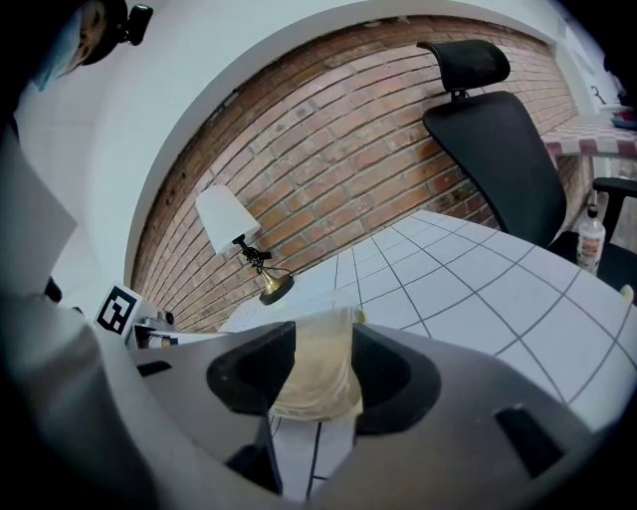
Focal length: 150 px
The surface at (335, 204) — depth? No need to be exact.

46 centimetres or so.

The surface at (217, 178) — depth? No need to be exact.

47 centimetres or so.

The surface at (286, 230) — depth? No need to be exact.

51 centimetres or so.

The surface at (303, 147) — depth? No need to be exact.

41 centimetres or so.

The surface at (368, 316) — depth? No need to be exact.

19 centimetres or so.

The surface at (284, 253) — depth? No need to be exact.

54 centimetres or so.

